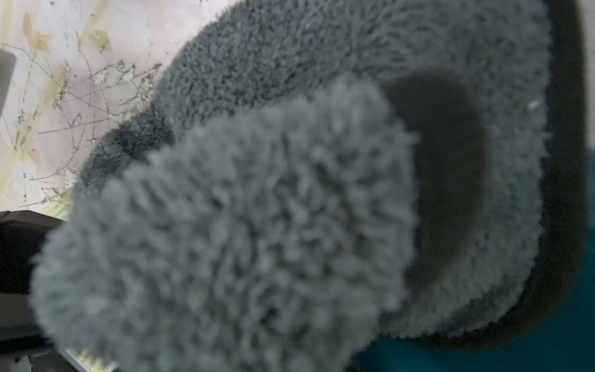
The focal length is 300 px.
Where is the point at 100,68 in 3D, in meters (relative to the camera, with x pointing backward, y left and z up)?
(-0.184, 0.130, 0.072)

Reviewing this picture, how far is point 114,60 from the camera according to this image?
0.588 ft

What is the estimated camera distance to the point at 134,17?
17.1 cm

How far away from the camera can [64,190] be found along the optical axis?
208 mm

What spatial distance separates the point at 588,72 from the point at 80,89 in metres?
0.262

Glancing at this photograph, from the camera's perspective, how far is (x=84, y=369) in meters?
0.233

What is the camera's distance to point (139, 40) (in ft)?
0.564

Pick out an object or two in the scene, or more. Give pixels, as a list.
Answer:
- grey cloth (254, 219)

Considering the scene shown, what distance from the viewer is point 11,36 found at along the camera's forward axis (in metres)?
0.210

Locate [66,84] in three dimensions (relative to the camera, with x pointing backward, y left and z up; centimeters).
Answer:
(-19.6, 16.5, 6.7)

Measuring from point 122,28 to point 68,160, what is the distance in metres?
0.099

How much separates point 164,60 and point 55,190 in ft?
0.447

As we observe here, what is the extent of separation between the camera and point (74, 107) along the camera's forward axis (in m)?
0.196

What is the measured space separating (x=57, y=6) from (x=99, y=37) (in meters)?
0.049

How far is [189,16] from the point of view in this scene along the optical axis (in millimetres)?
160
